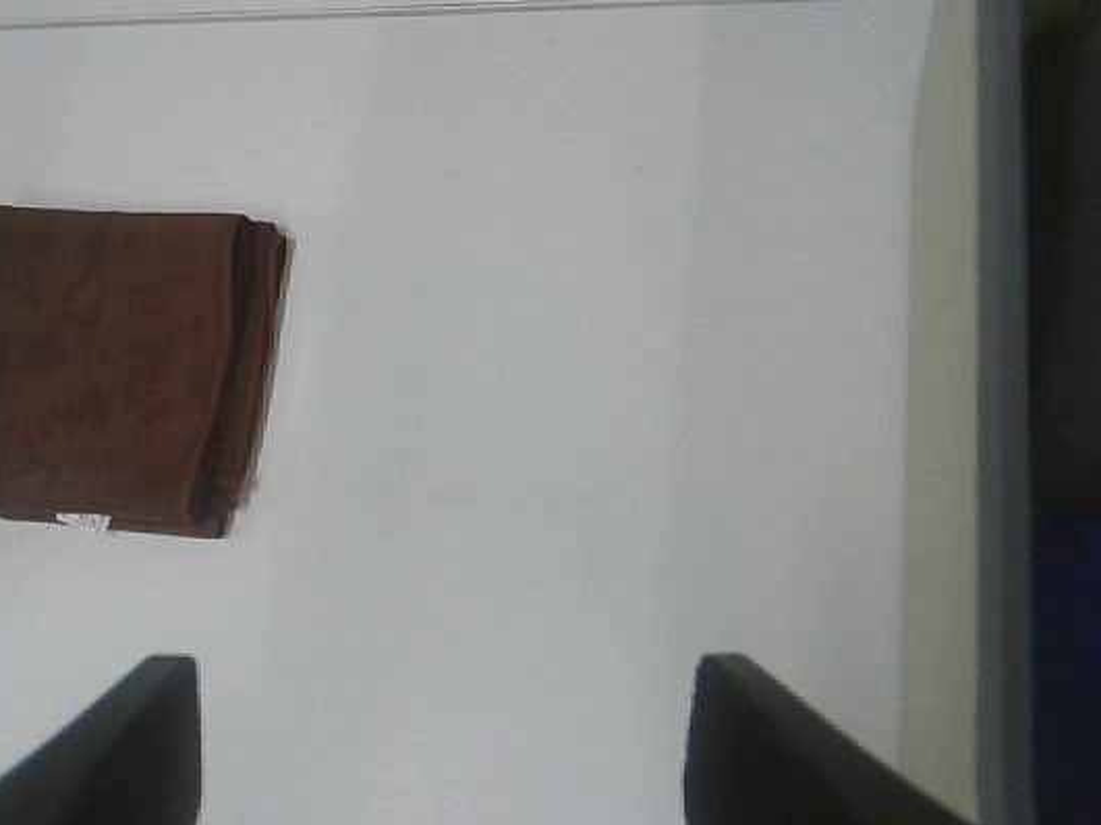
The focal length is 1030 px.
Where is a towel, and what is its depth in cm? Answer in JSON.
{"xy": [94, 372], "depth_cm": 48.1}
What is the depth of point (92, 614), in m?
0.465
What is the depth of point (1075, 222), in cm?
37.0
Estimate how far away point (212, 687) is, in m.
0.442
